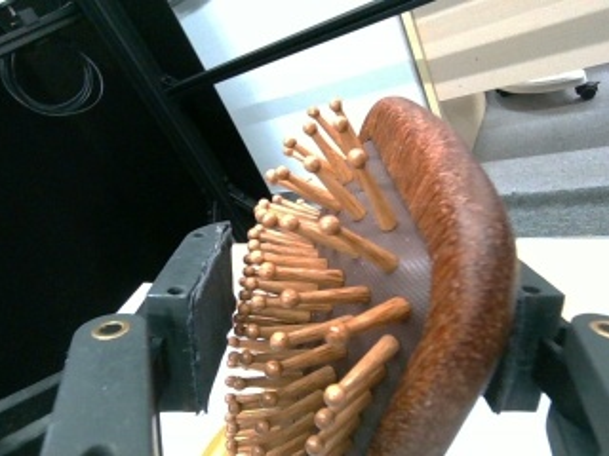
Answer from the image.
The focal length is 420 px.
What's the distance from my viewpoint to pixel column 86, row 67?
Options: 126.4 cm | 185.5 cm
126.4 cm
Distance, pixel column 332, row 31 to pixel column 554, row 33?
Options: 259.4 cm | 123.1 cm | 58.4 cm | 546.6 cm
58.4 cm
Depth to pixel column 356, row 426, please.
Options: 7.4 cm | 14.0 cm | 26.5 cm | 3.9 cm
7.4 cm
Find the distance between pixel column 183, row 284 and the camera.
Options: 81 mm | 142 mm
81 mm
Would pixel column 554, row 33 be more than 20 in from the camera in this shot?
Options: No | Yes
Yes
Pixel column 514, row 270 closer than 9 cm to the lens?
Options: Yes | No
Yes
